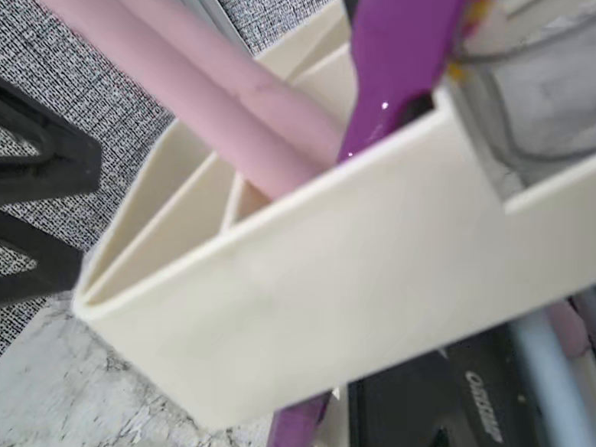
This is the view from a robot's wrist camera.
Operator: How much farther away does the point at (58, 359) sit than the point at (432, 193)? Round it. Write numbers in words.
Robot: Thirteen inches
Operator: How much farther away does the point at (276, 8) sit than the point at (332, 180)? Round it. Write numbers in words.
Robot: Twenty-three inches
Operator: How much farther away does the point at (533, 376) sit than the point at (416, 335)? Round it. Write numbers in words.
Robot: One inch
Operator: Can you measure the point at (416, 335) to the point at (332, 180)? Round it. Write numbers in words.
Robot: One inch
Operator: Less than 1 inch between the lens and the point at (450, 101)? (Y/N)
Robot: N
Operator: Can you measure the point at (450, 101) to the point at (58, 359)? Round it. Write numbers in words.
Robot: Sixteen inches
